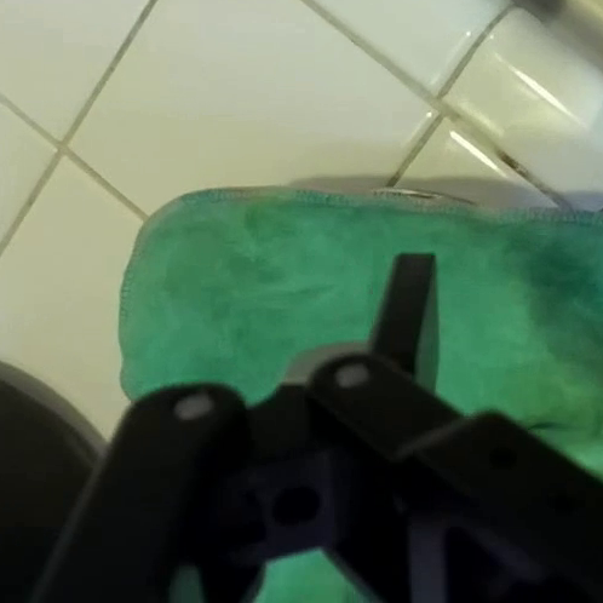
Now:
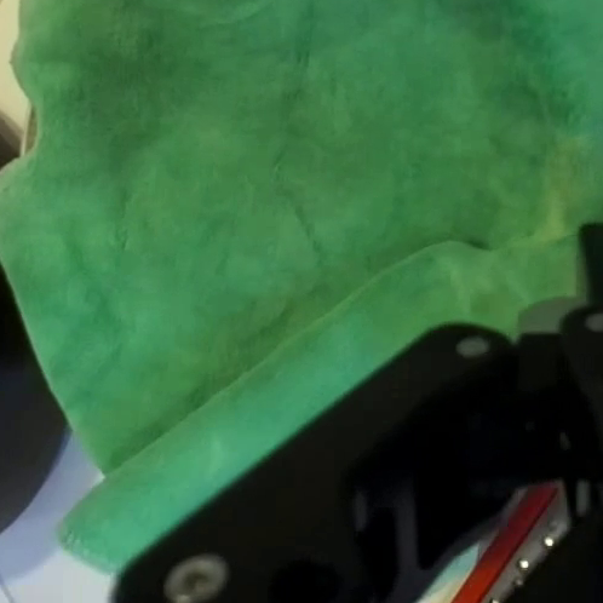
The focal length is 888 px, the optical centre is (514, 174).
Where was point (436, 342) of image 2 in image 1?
on the gripper
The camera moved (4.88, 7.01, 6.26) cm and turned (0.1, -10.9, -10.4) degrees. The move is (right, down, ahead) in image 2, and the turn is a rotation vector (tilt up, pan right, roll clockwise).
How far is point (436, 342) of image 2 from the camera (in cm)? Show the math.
Same point in image 1: it moves with the camera, so can't triangulate
Estimated depth ≈ 12.0 cm
